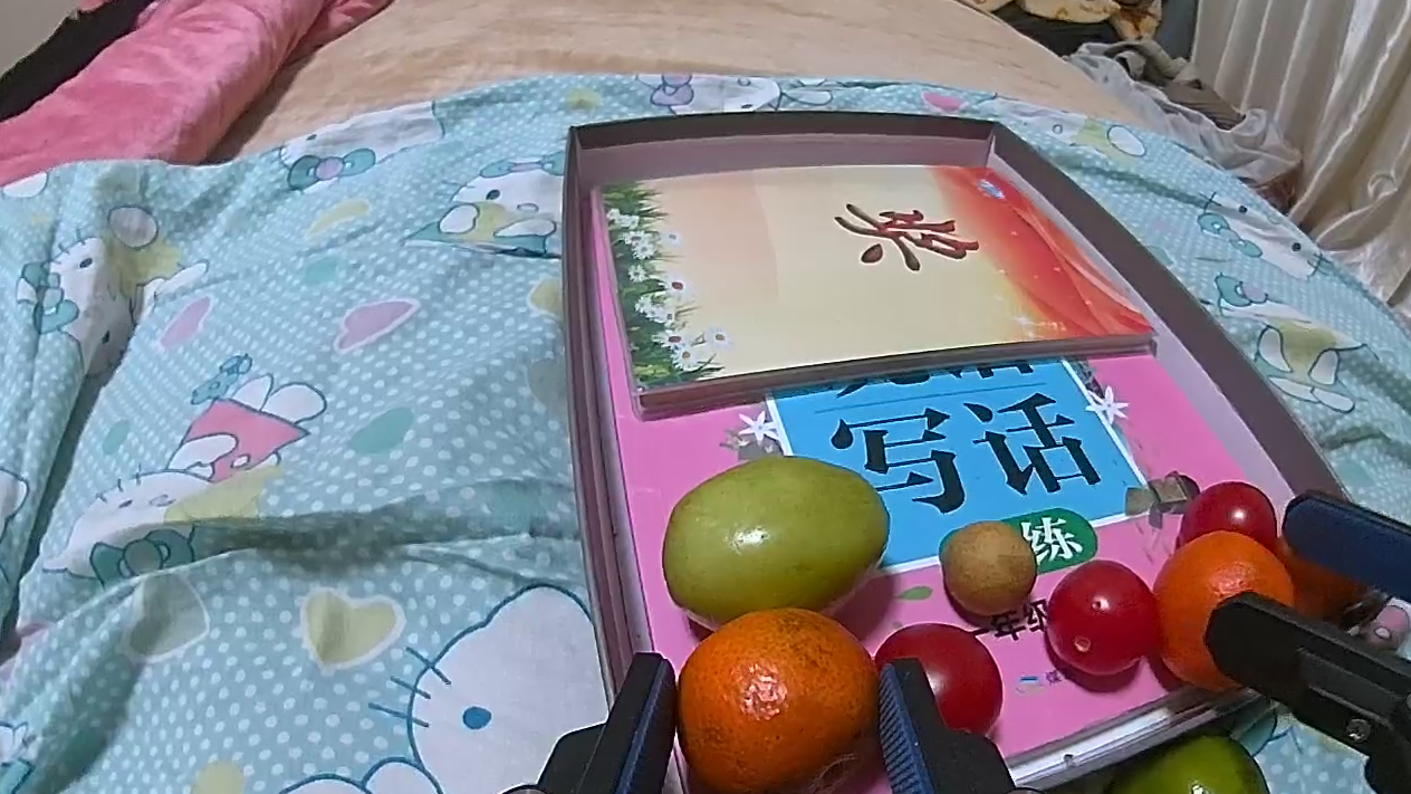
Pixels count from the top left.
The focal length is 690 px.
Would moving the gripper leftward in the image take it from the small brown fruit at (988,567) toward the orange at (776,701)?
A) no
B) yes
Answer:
B
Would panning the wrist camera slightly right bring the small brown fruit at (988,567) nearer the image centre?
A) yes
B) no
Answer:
A
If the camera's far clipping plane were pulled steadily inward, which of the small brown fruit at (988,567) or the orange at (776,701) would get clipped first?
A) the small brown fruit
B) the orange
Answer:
A
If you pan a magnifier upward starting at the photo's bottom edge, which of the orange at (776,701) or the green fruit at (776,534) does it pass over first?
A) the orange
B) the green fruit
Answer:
A
